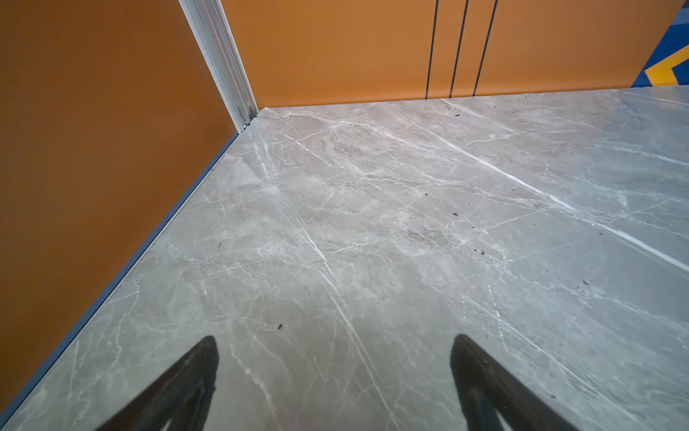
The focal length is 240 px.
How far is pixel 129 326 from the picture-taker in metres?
0.198

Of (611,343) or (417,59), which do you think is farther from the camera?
(417,59)

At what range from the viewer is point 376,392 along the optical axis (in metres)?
0.145

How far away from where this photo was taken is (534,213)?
21.6cm

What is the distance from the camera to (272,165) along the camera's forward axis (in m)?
0.331

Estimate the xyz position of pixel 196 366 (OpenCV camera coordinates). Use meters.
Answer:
(-0.046, 0.047, 0.078)

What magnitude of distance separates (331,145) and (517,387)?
0.314 m

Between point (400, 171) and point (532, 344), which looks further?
point (400, 171)

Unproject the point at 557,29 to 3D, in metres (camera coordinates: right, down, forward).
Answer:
(0.299, -0.232, 0.328)

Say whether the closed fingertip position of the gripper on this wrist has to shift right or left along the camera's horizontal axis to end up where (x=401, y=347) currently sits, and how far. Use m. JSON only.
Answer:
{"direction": "right", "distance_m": 0.042}

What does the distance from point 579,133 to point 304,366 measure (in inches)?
14.86

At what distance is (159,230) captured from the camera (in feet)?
1.027

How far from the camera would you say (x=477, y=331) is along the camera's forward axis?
0.160 m

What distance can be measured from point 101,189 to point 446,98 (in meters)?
0.473

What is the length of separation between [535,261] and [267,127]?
1.293 feet

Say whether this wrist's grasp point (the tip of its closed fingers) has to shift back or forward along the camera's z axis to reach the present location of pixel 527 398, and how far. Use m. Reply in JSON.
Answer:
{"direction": "back", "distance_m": 0.030}

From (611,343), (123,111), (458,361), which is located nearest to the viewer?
(458,361)

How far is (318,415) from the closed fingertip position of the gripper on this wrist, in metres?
0.079

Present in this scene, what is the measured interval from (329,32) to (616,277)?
0.435m

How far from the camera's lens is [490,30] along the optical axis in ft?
1.129

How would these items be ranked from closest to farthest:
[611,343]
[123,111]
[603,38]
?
1. [611,343]
2. [123,111]
3. [603,38]

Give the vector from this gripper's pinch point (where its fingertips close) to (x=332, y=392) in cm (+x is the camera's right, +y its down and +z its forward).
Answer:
(-0.4, 5.3, 5.5)

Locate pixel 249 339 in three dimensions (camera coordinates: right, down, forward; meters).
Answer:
(-0.066, 0.088, 0.177)

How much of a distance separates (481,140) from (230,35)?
435mm

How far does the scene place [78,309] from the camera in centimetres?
23.7

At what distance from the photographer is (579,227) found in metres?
0.201

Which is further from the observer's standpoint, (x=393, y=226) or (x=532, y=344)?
(x=393, y=226)
